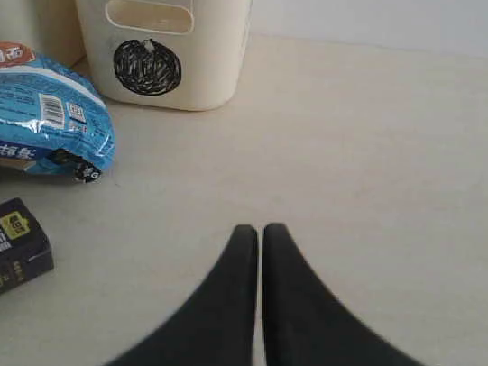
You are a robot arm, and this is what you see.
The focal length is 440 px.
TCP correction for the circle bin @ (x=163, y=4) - left by 8.7 centimeters, up by 4.3 centimeters
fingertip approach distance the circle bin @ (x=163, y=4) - 31.3 centimeters
